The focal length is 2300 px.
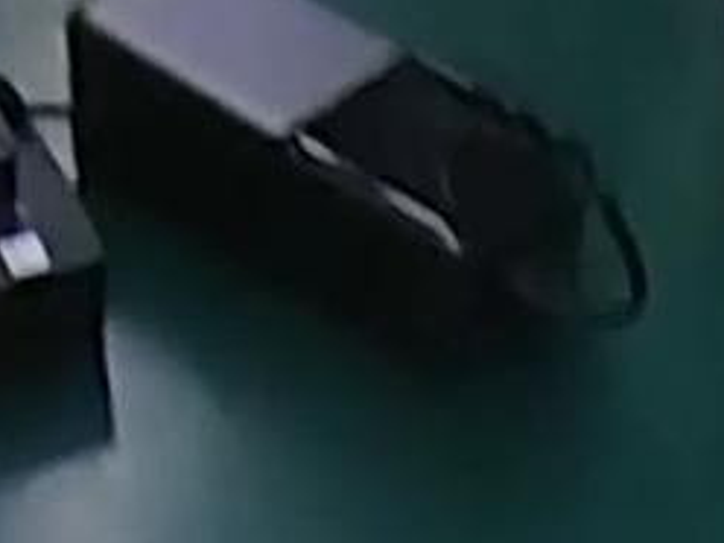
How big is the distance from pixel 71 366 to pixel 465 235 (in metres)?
0.097

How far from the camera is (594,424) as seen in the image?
533 mm

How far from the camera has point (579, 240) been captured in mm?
501

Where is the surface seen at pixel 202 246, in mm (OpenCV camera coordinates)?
(-39, -6, 559)

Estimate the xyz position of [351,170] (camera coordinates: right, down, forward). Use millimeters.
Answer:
(-2, -23, 521)

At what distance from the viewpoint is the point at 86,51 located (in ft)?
1.841

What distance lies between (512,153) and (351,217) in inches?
1.70

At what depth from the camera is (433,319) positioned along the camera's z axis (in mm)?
532

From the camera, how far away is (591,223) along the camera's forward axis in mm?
500

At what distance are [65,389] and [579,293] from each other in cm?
12.2

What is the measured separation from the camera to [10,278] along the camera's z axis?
0.522 meters

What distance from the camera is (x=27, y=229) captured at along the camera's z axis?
1.723 feet

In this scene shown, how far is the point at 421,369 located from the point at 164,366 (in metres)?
0.063

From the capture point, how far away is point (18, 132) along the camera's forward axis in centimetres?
54.0

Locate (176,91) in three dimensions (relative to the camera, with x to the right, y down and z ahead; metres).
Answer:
(-0.044, -0.043, 0.549)

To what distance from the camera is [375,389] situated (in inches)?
21.29

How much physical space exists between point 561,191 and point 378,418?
7.6 centimetres

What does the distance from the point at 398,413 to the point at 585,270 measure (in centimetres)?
6.3
